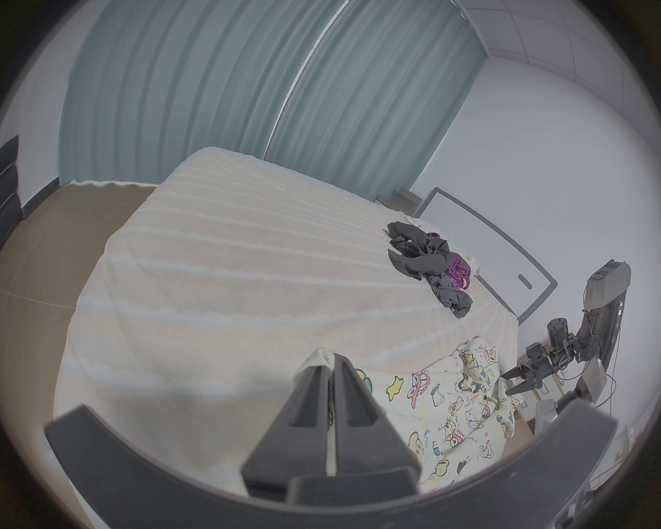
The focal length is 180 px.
* **farther target (the surface at <313, 161>, the surface at <389, 184>):** the surface at <389, 184>
* **distance from camera to the surface at <312, 152>:** 1.24 m
* **the surface at <225, 344> camera depth:** 0.16 m
* **the surface at <214, 272> z distance from camera:** 0.23 m
* **distance from camera to the surface at <357, 129>:** 1.24 m
